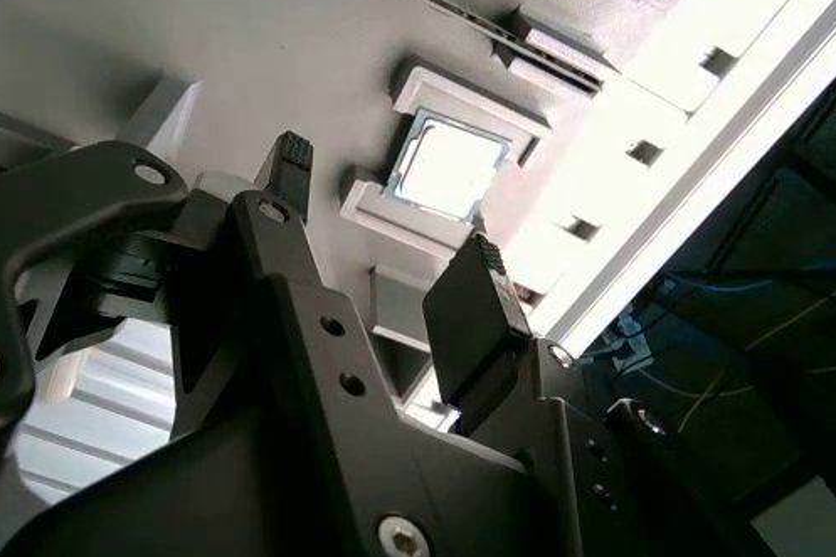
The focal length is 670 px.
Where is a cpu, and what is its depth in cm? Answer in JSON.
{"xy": [451, 169], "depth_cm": 25.1}
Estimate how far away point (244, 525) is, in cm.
6.7
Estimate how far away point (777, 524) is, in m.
1.555
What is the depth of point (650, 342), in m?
1.334
